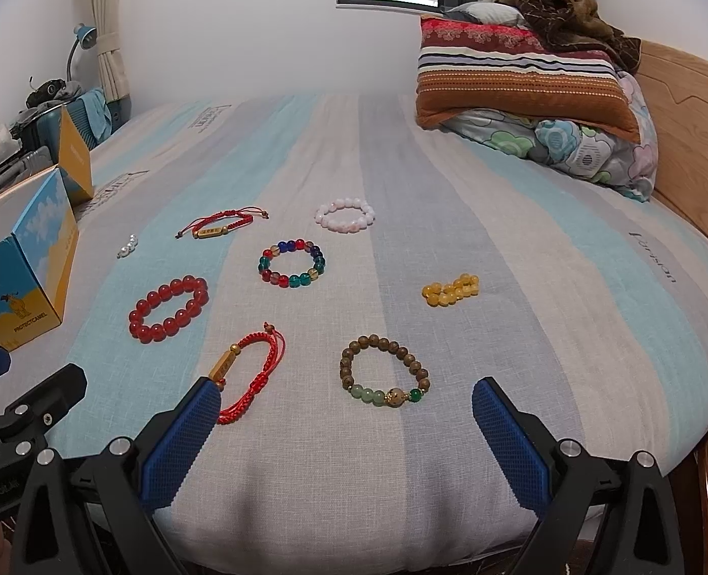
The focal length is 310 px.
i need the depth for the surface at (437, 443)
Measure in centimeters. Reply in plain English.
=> Looking through the camera, the surface at (437, 443) is about 17.4cm away.
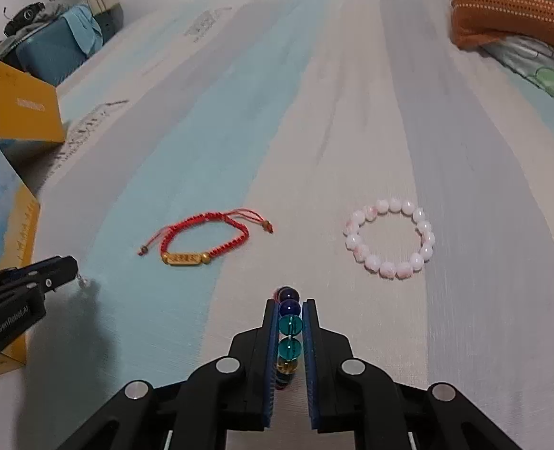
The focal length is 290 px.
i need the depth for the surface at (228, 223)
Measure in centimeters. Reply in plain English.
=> Looking through the camera, the surface at (228, 223) is about 23.9cm away.
